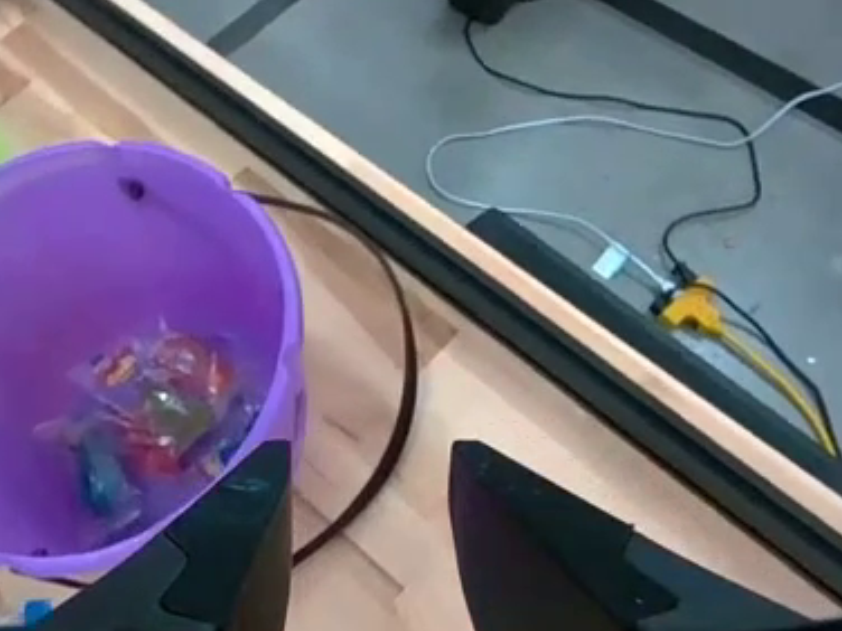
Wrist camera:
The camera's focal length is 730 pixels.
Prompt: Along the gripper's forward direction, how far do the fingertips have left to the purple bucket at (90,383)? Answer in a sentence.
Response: The forward distance from the fingertips along the gripper's axis to the purple bucket at (90,383) is 0.258 metres.

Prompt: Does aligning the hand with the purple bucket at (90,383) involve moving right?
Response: no

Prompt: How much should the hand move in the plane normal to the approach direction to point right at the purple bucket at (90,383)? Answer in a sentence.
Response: It's 0.131 metres to the left and 0.093 metres down in the gripper's frame.

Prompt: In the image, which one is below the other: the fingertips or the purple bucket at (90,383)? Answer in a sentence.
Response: The fingertips appear below the purple bucket at (90,383) in the image.

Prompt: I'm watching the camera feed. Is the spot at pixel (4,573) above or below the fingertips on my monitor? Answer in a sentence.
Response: The spot at pixel (4,573) appears below the fingertips in the photo.

